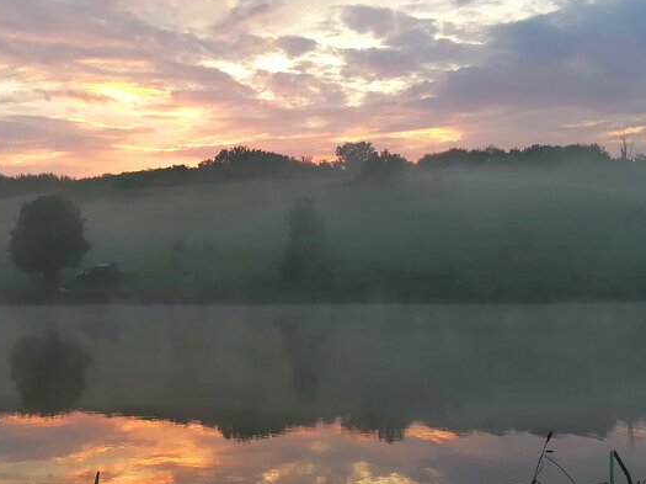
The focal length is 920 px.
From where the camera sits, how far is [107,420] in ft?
46.9

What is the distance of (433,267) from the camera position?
163 feet

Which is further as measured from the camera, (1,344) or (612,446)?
(1,344)

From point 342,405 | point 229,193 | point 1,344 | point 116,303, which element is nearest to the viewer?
point 342,405

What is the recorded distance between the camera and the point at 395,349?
25.8 metres

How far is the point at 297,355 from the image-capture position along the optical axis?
78.6ft

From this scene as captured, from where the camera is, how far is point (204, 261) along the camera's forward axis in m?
51.2

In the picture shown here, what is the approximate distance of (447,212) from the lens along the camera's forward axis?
66.9 metres

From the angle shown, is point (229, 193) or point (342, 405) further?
point (229, 193)

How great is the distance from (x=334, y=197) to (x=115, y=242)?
2020 centimetres

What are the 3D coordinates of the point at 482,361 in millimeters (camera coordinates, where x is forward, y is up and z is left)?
(22892, -2876, -3776)

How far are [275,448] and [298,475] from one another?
1.71 metres

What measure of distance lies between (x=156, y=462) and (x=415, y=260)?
40.7m

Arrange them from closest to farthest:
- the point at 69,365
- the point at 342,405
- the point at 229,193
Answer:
the point at 342,405, the point at 69,365, the point at 229,193

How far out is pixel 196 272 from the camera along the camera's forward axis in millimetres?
48616

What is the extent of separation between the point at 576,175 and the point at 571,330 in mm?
53740

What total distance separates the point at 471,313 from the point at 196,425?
27501 millimetres

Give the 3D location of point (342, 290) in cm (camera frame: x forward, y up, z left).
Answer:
(4615, -239, -91)

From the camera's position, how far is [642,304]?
1722 inches

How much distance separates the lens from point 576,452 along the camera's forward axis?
11.9m

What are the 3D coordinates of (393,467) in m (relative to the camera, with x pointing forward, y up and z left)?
(11.06, -2.66, -0.81)

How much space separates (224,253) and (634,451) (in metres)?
42.7

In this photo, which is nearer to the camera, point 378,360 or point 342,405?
point 342,405
